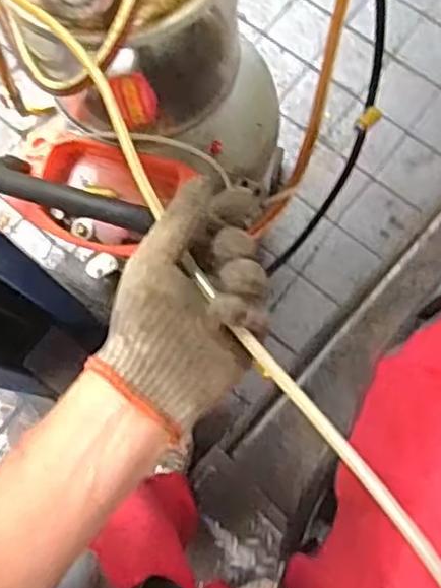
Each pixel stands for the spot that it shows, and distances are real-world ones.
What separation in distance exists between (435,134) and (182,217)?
4.684 feet

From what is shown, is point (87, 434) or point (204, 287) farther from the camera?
point (204, 287)

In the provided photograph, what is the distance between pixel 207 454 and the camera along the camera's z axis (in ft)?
4.802

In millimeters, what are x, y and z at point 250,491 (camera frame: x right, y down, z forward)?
(58, 382, 1447)

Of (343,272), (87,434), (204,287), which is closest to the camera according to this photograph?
(87,434)

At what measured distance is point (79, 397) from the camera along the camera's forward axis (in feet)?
1.421

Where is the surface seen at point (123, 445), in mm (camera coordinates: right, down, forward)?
(-57, 87, 425)

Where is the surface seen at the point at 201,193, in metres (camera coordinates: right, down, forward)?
(-0.013, -0.068, 0.459)

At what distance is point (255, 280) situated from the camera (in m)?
0.438

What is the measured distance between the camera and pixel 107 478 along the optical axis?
1.375ft

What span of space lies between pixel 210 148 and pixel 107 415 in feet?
2.011

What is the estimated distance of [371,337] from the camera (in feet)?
4.899

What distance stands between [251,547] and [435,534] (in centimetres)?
72.8

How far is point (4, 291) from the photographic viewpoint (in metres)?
0.929

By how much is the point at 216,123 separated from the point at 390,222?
2.681 feet

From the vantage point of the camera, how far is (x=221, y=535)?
56.03 inches

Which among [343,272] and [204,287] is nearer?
[204,287]

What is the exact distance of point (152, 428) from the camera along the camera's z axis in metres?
0.432

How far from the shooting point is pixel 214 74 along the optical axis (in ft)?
2.731

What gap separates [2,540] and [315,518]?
66.6 centimetres

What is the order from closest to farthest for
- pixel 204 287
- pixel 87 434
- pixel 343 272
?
pixel 87 434, pixel 204 287, pixel 343 272

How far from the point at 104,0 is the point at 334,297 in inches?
45.84

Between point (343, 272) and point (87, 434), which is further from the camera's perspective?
point (343, 272)
